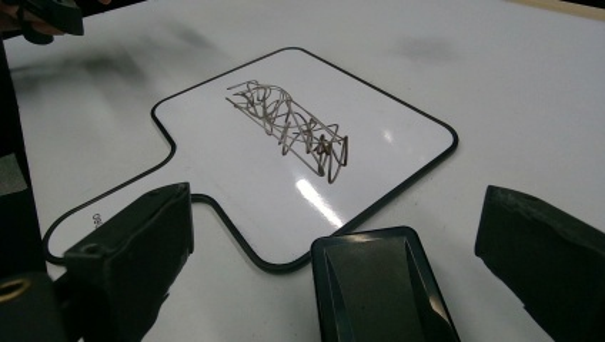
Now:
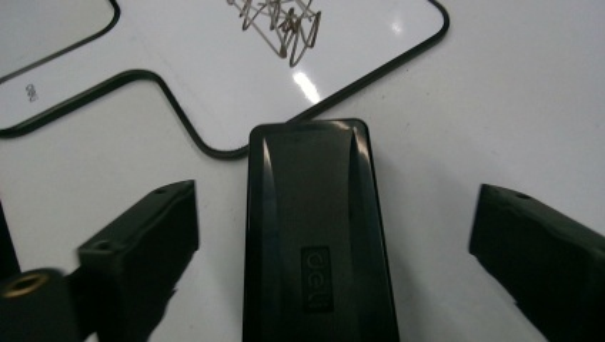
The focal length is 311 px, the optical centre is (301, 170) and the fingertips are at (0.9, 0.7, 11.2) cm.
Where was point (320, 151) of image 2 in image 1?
[379, 258]
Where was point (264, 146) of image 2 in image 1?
[325, 256]
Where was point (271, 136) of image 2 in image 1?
[330, 247]
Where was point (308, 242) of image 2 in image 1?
out of view
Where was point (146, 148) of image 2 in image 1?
[202, 266]
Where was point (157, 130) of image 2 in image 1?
[212, 248]
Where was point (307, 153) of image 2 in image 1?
[367, 260]
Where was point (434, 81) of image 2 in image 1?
[458, 187]
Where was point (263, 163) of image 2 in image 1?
[326, 272]
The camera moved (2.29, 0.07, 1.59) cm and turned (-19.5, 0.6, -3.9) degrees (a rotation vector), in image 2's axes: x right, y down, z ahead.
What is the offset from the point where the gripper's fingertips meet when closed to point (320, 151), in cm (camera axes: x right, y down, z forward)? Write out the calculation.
In image 1: (379, 258)
Lens distortion: small
With the camera's turn undone = (379, 258) rotated by (19.5, -0.6, 3.9) degrees = (370, 155)
Disparity in x = 370 - 320 = 50 px
Pixels from centre = 370 - 301 = 69 px
Depth = (focal length * move right - pixels from centre * move ahead) / disparity = (311 * 2.29 - 69 * 1.59) / 50 = (712.19 - 109.71) / 50 = 602.48 / 50 = 12.0 cm
Right of the camera = (x - centre x) * depth / focal length = (320 - 301) * 12.0 / 311 = 0.7 cm
Down from the camera = (y - centre y) * depth / focal length = (151 - 170) * 12.0 / 311 = -0.7 cm
From the fingertips = (right, down, depth) - fingertips = (0.7, -0.7, 12.0) - (0.9, 0.7, 11.2) = (-0.2, -1.4, 0.8) cm
Between the fingers? maybe
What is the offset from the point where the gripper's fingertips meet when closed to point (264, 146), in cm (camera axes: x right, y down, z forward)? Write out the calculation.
In image 1: (325, 256)
Lens distortion: small
With the camera's turn undone = (325, 256) rotated by (19.5, -0.6, 3.9) degrees = (319, 149)
Disparity in x = 319 - 264 = 55 px
Pixels from centre = 319 - 301 = 18 px
Depth = (focal length * move right - pixels from centre * move ahead) / disparity = (311 * 2.29 - 18 * 1.59) / 55 = (712.19 - 28.62) / 55 = 683.57 / 55 = 12.4 cm
Right of the camera = (x - centre x) * depth / focal length = (264 - 301) * 12.4 / 311 = -1.5 cm
Down from the camera = (y - centre y) * depth / focal length = (146 - 170) * 12.4 / 311 = -1.0 cm
From the fingertips = (right, down, depth) - fingertips = (-1.5, -1.0, 12.4) - (0.9, 0.7, 11.2) = (-2.4, -1.7, 1.2) cm
Between the fingers? no
